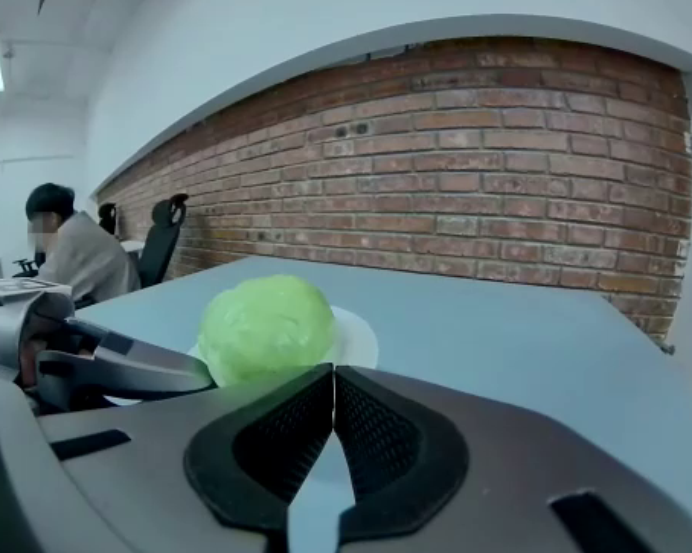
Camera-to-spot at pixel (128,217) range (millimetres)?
1674 mm.
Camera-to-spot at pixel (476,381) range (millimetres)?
268 mm.
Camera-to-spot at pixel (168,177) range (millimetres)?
1142 mm.
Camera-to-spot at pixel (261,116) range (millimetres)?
736 mm.
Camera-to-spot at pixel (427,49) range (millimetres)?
449 mm.
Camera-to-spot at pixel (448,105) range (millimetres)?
491 mm.
